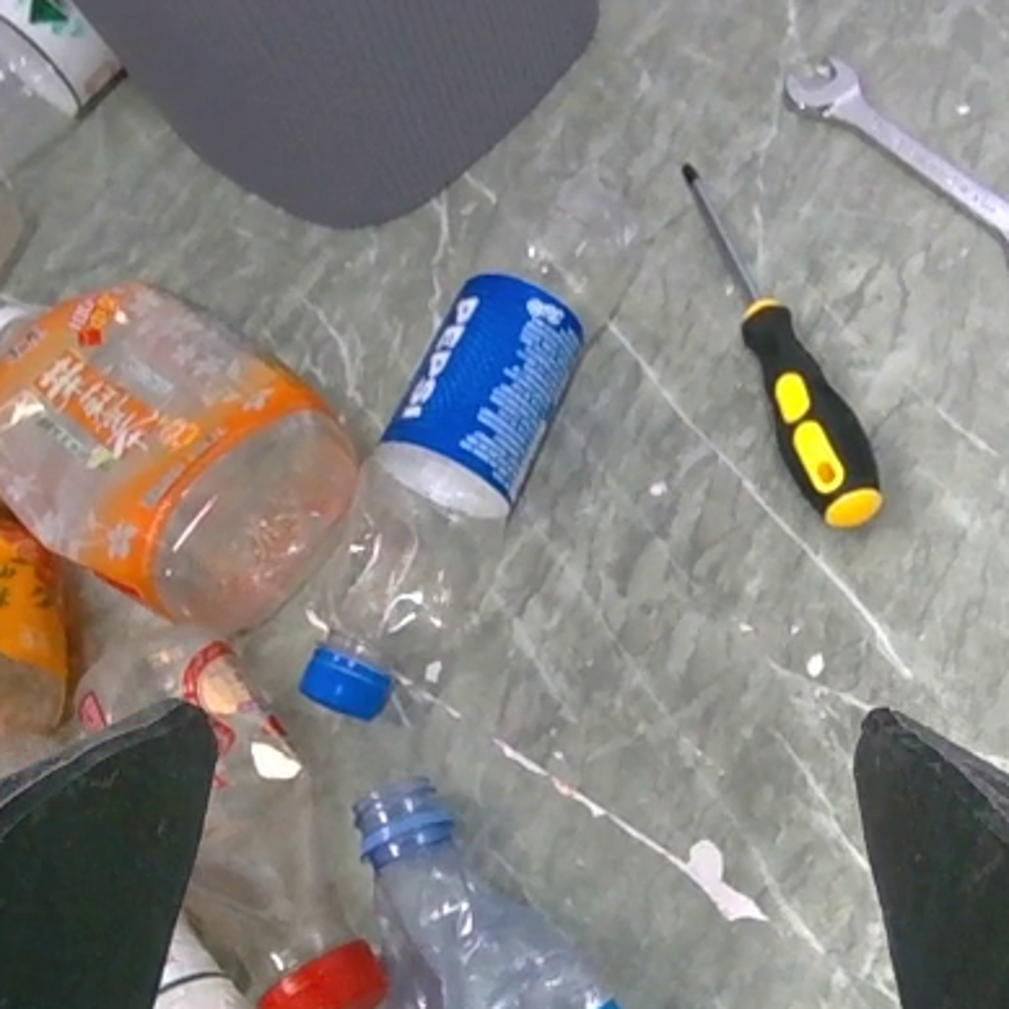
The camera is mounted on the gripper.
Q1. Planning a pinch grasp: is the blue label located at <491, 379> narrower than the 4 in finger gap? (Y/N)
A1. Y

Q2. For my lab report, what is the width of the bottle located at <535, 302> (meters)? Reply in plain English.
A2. The width across the bottle located at <535, 302> works out to 0.053 m.

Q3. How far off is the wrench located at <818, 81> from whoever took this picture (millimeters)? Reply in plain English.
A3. From the lens, the wrench located at <818, 81> is about 506 mm away.

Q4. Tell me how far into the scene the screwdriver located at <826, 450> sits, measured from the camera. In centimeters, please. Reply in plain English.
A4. The z-distance from the camera to the screwdriver located at <826, 450> is 39.8 cm.

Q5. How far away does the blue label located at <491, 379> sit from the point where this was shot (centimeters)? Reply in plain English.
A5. Looking through the camera, the blue label located at <491, 379> is about 41.1 cm away.

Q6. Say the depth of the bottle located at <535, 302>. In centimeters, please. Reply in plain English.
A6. The estimated depth of the bottle located at <535, 302> from the camera is 41.9 cm.

